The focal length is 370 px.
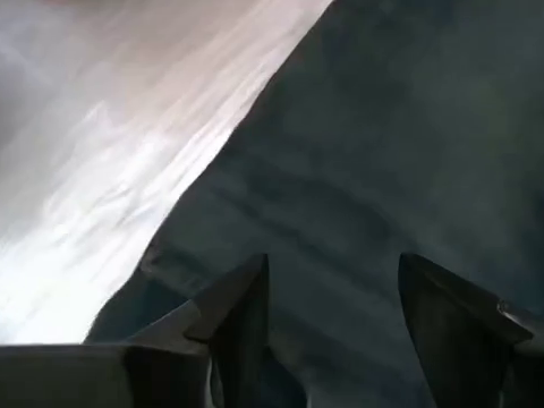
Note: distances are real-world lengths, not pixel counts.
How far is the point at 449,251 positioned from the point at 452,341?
7.17 inches

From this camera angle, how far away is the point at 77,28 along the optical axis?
23.2 centimetres

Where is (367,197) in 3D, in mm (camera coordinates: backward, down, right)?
(-236, -4, 63)

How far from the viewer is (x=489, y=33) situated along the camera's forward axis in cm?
24.7

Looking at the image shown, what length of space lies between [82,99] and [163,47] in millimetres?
59

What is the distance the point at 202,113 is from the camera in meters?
0.237

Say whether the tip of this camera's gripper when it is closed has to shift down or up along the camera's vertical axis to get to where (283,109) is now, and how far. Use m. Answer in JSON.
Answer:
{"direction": "up", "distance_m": 0.082}

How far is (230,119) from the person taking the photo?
0.783 ft

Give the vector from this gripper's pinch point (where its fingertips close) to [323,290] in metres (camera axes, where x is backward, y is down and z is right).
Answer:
(-0.120, 0.034, 0.014)

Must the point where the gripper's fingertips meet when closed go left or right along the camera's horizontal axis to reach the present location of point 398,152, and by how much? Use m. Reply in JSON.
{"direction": "right", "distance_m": 0.066}

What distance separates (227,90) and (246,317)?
190 millimetres

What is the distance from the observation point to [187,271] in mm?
225

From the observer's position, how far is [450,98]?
9.66 inches

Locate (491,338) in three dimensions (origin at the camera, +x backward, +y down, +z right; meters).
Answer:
(-0.059, 0.023, 0.037)

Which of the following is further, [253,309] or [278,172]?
[278,172]

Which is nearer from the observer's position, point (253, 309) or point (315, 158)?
point (253, 309)

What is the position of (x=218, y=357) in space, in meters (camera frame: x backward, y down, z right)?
(-0.062, 0.026, -0.009)

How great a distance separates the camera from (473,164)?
9.52 inches

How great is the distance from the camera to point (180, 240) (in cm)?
22.8

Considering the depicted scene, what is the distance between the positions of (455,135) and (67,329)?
0.895 feet

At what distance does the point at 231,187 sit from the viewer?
0.234m

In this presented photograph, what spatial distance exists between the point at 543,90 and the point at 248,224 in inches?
9.01

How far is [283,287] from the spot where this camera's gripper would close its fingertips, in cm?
12.4

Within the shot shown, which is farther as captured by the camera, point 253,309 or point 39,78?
point 39,78

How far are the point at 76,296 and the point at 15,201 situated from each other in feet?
0.213
